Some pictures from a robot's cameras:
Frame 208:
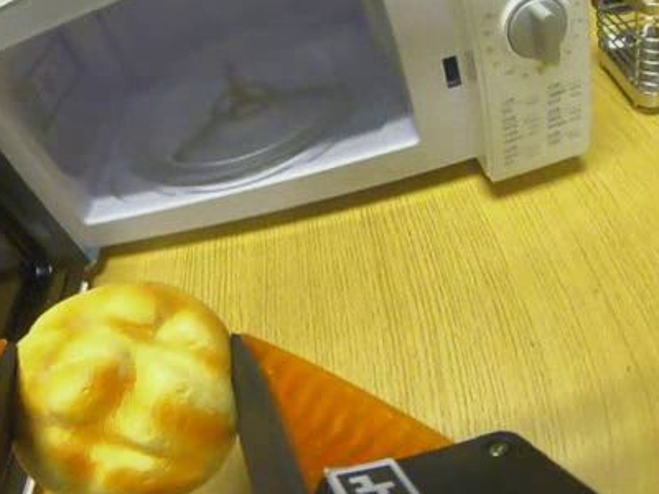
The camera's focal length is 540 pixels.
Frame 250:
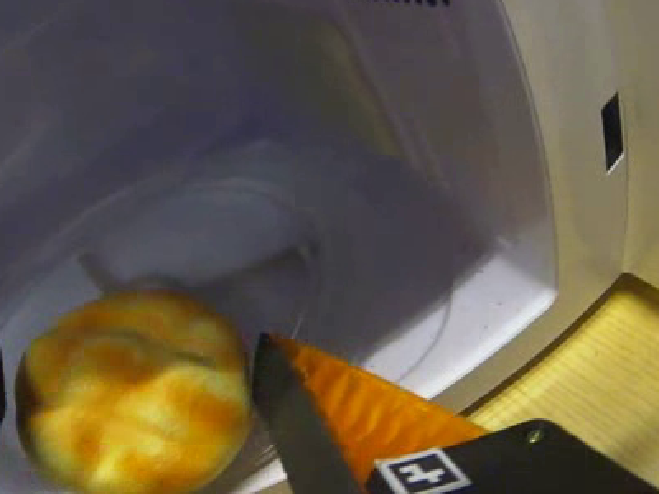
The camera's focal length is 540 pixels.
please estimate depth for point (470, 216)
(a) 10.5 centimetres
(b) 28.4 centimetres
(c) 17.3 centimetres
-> (c) 17.3 centimetres
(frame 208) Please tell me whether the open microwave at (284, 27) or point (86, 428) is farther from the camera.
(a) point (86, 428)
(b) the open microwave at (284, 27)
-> (b) the open microwave at (284, 27)
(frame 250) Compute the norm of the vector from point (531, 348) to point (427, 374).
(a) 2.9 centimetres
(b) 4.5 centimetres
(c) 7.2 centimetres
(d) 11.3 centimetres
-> (b) 4.5 centimetres
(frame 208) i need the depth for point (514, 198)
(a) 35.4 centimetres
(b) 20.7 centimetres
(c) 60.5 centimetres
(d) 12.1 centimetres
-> (a) 35.4 centimetres
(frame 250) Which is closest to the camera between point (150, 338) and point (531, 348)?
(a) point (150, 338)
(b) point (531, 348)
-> (a) point (150, 338)
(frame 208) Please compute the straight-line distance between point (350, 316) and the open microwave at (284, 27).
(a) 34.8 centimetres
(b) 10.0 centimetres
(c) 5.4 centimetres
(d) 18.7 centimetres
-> (a) 34.8 centimetres
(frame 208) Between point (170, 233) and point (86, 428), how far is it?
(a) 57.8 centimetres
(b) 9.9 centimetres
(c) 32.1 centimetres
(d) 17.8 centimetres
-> (c) 32.1 centimetres
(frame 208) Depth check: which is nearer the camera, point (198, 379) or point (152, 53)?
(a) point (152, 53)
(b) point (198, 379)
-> (b) point (198, 379)
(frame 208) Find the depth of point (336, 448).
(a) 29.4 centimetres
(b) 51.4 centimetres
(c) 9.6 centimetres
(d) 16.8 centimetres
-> (c) 9.6 centimetres
